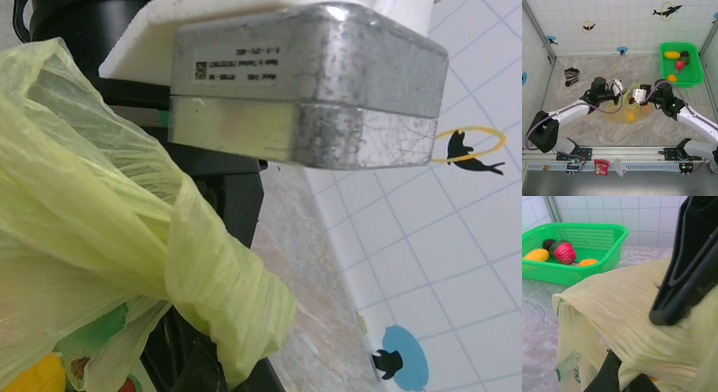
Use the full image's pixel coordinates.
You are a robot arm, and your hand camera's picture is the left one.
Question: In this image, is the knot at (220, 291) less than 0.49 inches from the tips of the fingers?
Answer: No

